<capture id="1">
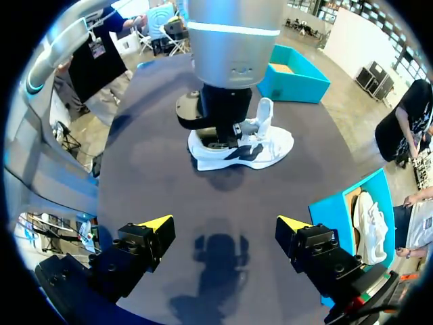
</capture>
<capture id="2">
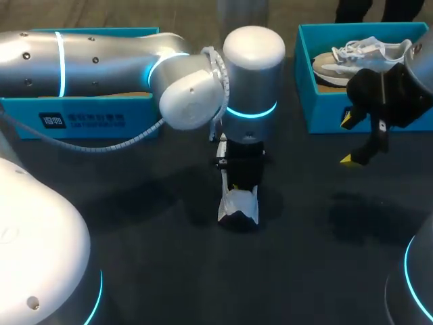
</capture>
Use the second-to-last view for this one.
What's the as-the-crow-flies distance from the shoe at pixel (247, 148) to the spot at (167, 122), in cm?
Approx. 29.5 centimeters
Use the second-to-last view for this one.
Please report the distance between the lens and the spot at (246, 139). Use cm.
Approx. 30.6 centimeters
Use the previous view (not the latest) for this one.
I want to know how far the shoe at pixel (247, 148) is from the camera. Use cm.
Approx. 32.5 centimeters
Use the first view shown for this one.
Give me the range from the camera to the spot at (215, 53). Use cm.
Approx. 10.5 centimeters
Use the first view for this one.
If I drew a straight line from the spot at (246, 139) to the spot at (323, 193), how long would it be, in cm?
Approx. 30.3 centimeters
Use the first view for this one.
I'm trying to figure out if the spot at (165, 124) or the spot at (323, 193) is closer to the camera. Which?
The spot at (323, 193)
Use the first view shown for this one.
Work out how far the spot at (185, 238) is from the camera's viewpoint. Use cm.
Approx. 30.4 centimeters
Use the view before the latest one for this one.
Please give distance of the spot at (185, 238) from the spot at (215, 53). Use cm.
Approx. 35.8 centimeters
